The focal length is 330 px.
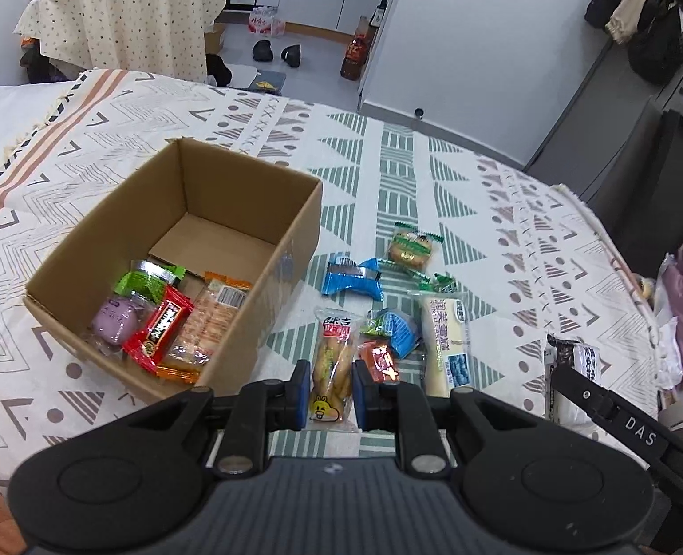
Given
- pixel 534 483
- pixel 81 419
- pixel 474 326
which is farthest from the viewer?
pixel 474 326

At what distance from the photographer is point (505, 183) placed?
20.78 inches

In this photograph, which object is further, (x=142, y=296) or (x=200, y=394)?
(x=142, y=296)

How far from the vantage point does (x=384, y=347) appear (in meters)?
0.277

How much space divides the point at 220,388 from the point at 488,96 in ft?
5.271

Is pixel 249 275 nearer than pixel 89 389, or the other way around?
pixel 89 389

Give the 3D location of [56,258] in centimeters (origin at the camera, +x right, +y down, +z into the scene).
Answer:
(-20.2, -1.6, 16.9)

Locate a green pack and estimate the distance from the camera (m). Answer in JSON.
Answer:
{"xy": [148, 276], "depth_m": 0.247}

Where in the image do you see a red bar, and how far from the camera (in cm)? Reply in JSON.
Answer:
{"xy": [161, 332], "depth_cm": 22.7}

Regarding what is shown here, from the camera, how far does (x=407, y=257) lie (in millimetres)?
352

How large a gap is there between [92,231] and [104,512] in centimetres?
23.7

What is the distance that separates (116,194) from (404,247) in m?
0.293

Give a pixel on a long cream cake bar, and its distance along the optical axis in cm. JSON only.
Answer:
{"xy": [445, 338], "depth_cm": 27.3}

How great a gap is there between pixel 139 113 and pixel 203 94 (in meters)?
0.120

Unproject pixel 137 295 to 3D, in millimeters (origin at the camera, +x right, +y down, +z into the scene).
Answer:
(-175, 14, 244)

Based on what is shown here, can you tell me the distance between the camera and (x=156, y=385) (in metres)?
0.217

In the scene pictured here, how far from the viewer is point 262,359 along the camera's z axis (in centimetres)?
26.7

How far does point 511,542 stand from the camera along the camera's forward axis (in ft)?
0.113

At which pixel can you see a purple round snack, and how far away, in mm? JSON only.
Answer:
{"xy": [112, 321], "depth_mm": 217}

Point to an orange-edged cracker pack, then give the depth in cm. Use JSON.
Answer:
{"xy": [208, 321], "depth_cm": 23.5}

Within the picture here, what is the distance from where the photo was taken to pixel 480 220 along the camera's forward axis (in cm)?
45.1

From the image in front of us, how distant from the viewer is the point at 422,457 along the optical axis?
2.40 inches

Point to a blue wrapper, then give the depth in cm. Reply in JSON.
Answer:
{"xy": [352, 279], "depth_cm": 31.4}
